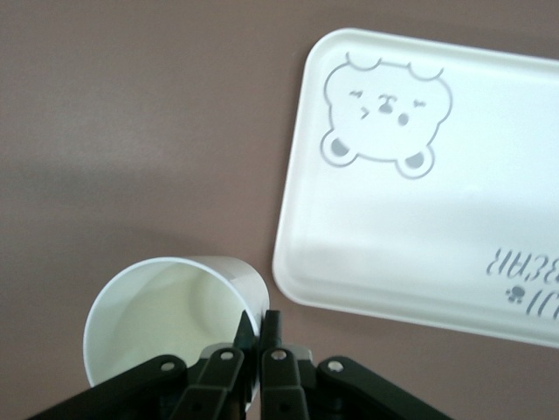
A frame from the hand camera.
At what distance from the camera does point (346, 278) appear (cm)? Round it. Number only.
29
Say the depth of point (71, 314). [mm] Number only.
306
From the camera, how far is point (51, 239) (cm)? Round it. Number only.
30
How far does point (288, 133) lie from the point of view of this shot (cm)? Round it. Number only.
28
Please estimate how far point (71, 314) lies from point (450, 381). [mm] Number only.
345
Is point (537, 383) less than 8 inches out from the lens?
No.
